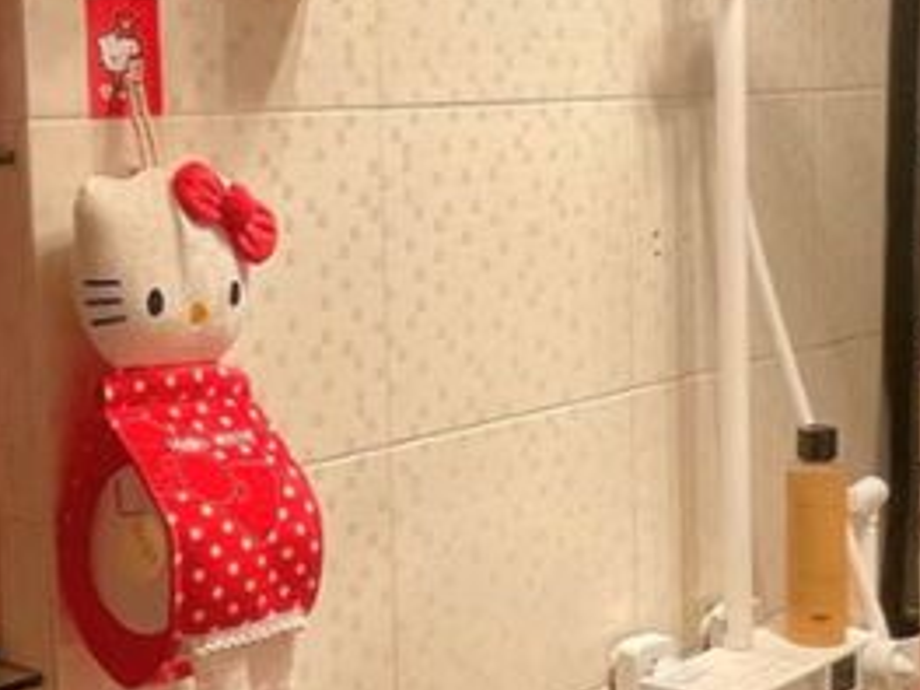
How far is it from the skincare bottle at (816,544) over to pixel (379,1)? Give it in meters.
=> 0.58
Which is further off, pixel (851,22) or the skincare bottle at (816,544)?
=> pixel (851,22)
which is nearer, pixel (806,61) or pixel (152,502)
=> pixel (152,502)
